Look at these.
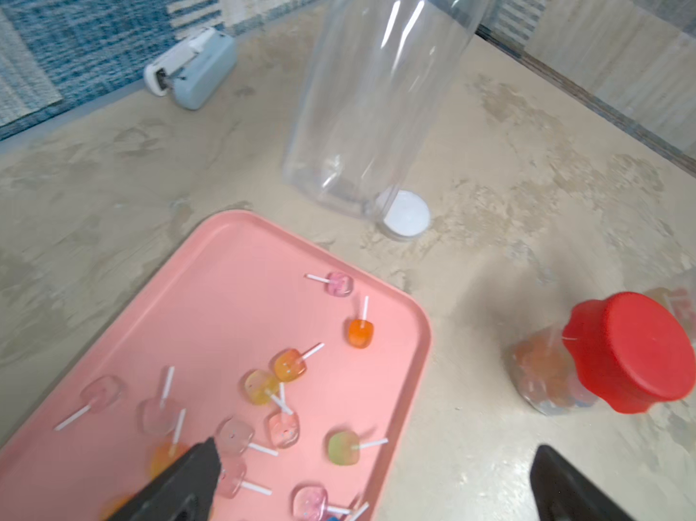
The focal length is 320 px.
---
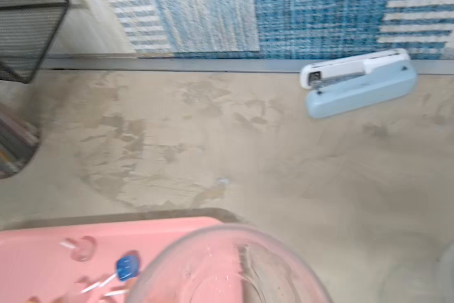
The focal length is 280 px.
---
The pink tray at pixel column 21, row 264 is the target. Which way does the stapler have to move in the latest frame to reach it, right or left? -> left
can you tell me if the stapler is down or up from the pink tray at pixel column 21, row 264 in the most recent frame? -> up
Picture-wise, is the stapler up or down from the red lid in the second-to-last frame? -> up
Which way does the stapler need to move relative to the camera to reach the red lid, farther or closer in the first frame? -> closer
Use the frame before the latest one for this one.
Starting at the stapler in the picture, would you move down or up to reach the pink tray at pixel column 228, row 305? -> down
